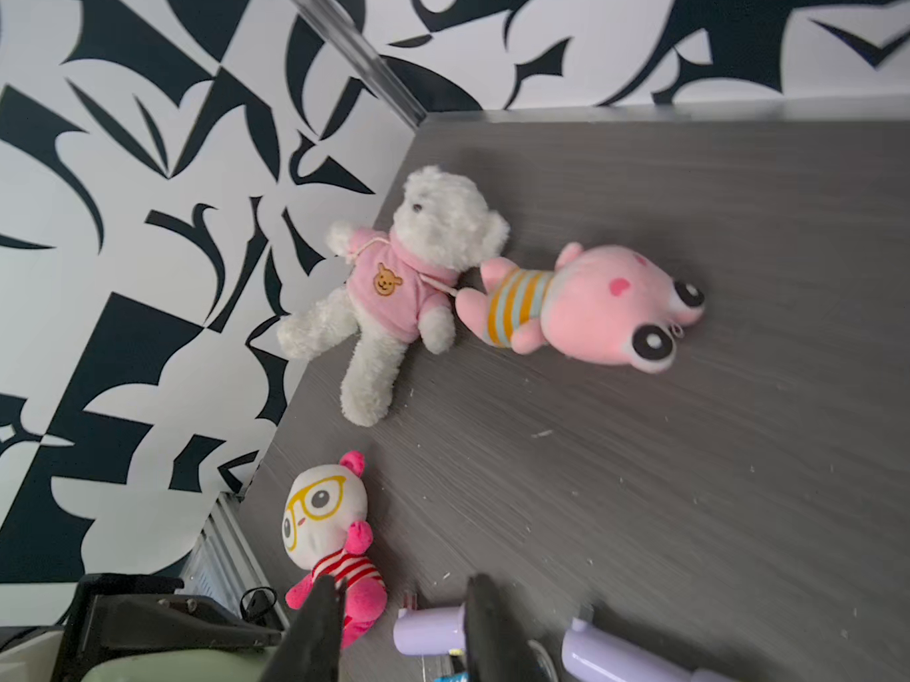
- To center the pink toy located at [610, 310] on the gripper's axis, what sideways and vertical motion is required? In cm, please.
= right by 15.6; down by 5.1
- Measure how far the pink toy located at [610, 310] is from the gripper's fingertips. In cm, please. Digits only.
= 31.4
